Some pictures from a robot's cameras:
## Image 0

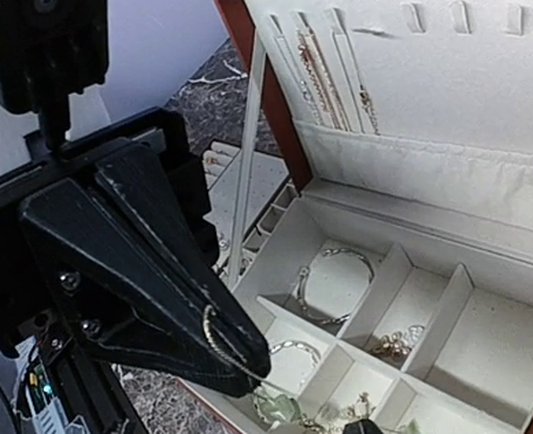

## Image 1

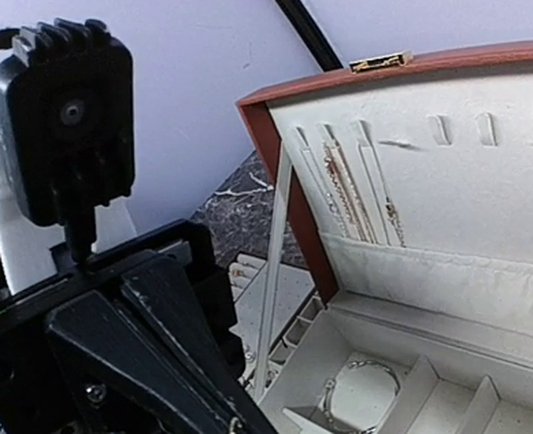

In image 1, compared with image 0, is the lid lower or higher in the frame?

Lower.

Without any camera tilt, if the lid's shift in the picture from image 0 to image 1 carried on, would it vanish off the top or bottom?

Bottom.

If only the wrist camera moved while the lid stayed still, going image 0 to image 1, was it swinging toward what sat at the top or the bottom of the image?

The top.

